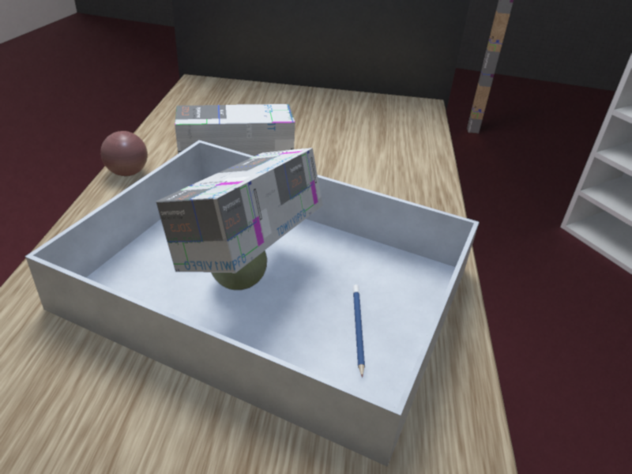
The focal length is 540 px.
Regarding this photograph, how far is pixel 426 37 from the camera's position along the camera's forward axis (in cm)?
106.1

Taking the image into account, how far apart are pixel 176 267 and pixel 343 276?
0.220 metres

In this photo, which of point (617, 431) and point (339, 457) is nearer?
point (339, 457)

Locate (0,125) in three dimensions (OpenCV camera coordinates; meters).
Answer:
(-1.461, -0.517, 2.496)

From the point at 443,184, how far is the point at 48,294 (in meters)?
0.581

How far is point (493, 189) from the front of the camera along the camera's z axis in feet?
7.530

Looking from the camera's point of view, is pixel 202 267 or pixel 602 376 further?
pixel 602 376

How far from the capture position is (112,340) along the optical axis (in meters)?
0.561

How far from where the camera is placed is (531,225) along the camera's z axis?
2.093m

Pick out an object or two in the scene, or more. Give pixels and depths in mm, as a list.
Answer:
- box (239, 211): 498 mm
- pen (359, 329): 581 mm
- ball (124, 153): 776 mm

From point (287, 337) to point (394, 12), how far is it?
0.736 meters

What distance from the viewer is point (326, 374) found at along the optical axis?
54.0 cm

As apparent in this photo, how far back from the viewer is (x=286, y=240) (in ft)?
2.332

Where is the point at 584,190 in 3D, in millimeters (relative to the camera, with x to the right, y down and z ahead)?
(985, -170, 1981)

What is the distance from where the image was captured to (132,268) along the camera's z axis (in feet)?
2.132

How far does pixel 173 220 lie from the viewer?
1.634ft

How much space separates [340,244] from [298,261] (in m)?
0.068

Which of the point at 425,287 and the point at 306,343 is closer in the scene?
the point at 306,343
